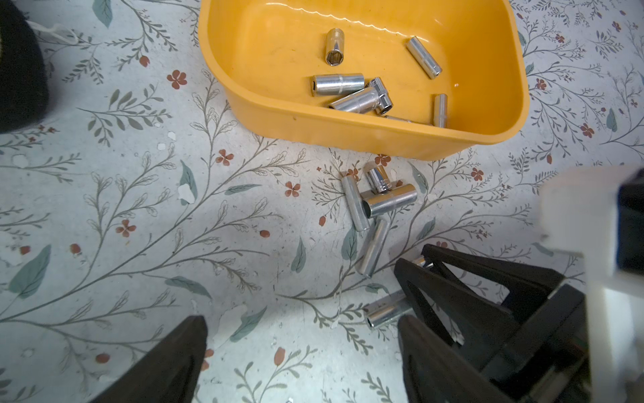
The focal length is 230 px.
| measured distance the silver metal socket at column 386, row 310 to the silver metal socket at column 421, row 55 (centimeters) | 24 |
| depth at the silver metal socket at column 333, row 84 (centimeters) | 21 |
